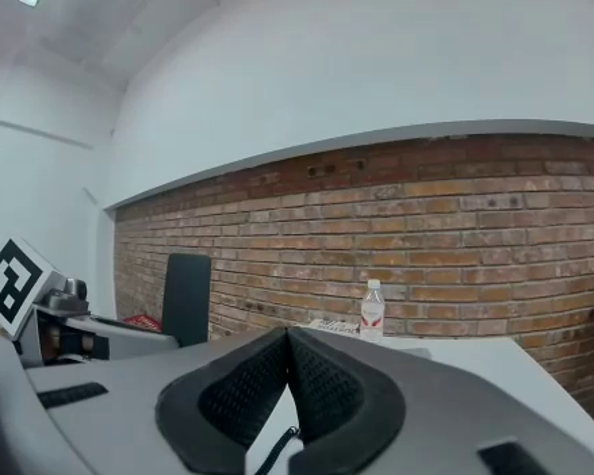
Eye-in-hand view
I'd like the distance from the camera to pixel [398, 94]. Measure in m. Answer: Around 0.538 meters.
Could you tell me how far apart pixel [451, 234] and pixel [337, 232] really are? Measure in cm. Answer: Around 39.6 centimeters.
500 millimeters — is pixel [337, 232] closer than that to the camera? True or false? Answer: False.
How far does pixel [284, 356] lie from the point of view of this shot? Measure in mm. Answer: Around 96 millimeters.
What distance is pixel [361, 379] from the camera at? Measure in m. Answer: Around 0.057 meters.
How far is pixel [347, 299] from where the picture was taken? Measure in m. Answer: Around 0.737 meters.
